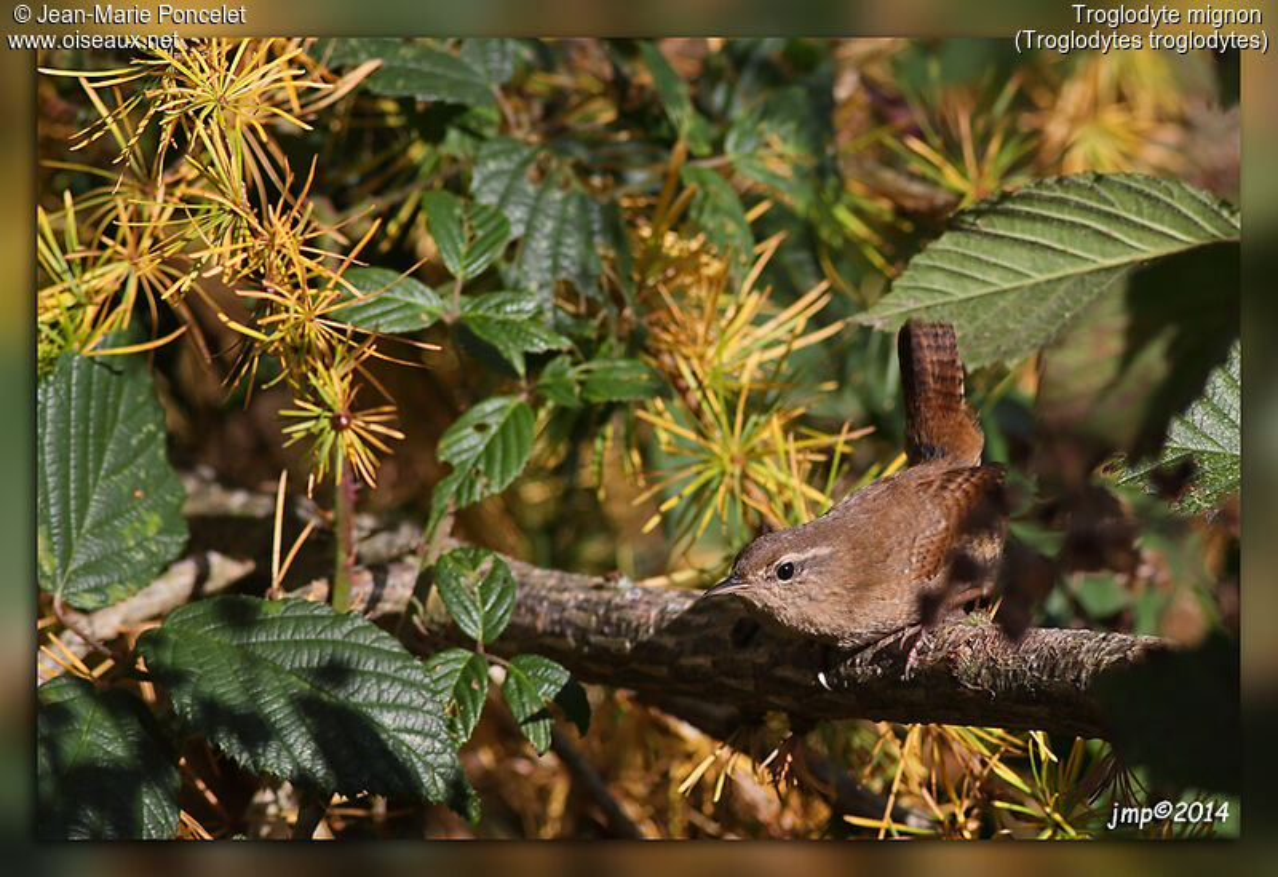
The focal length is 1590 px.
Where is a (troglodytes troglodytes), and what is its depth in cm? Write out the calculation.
Position in the image: (890, 523)
Edge pixels: (804, 634), (973, 417)
Size in the image = √((973 − 804)² + (634 − 417)²) = 275 px
Physical size ≈ 6.1 cm
Depth = focal length × physical size / size in the image = 1590 × 6.1 / 275 = 35.3 cm
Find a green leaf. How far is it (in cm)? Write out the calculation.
Position in the image: (1048, 256)
Edge pixels: (869, 323), (1218, 198)
Size in the image = √((1218 − 869)² + (323 − 198)²) = 371 px
Physical size ≈ 7.7 cm
Depth = focal length × physical size / size in the image = 1590 × 7.7 / 371 = 33.0 cm
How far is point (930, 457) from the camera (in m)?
0.392
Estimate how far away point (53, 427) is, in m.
0.347
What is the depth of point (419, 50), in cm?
38.0
